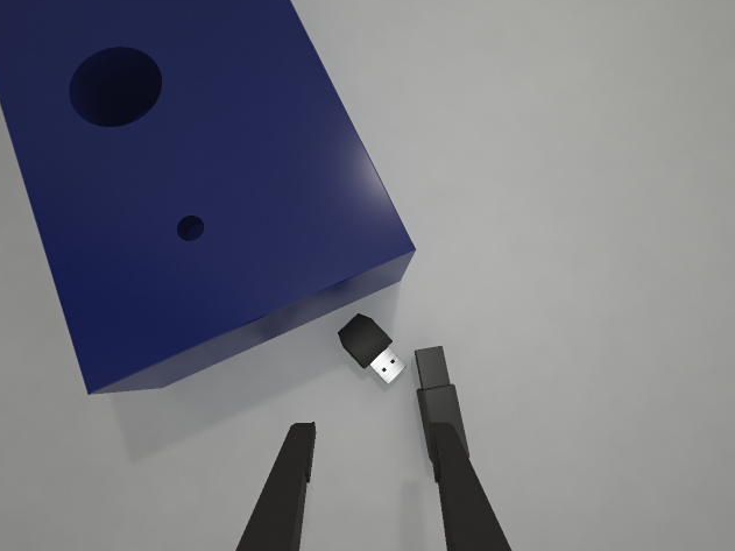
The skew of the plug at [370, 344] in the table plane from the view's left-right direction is 46°.
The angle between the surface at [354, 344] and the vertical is 89°.
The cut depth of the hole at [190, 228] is 1.0 cm.
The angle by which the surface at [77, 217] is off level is 0°.
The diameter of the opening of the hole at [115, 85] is 3.6 cm.
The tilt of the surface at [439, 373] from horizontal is 0°.
